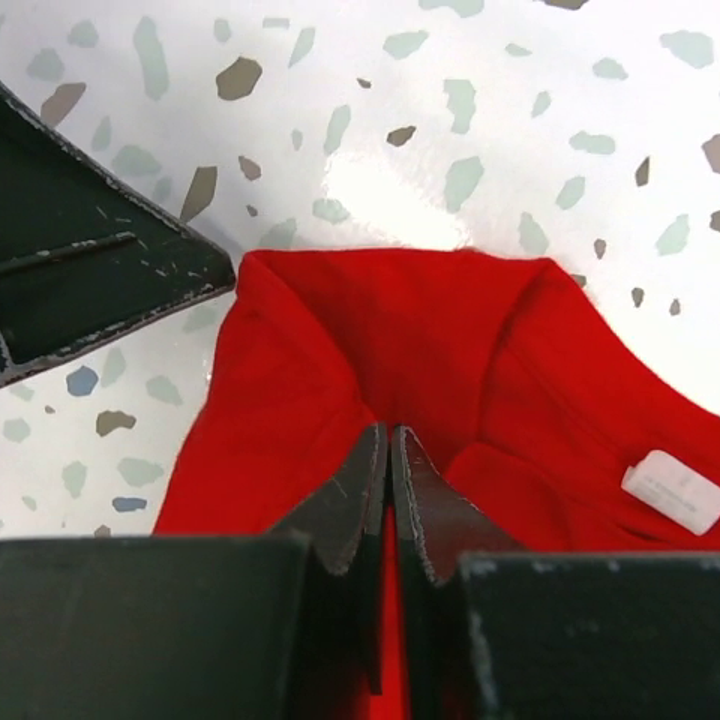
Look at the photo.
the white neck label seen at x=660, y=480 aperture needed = 1.6 cm
